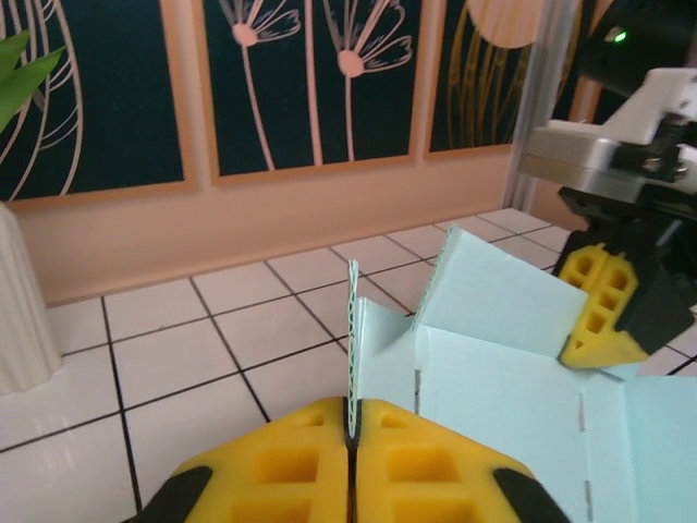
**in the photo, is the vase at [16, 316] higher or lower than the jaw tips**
The vase at [16, 316] is higher in the photo.

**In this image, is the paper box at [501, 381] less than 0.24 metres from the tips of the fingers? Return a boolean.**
true

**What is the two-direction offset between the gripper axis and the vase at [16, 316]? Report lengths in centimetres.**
The alignment correction needed for the vase at [16, 316] in the gripper's own frame is 26.3 centimetres left and 11.5 centimetres down.

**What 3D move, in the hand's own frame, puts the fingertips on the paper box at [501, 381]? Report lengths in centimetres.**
It's 6.7 centimetres right, 5.9 centimetres down and 7.9 centimetres forward.

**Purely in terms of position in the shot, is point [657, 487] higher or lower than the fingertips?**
In the shot, point [657, 487] appears lower than the fingertips.

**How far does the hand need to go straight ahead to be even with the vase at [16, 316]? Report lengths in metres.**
Approximately 0.213 metres.

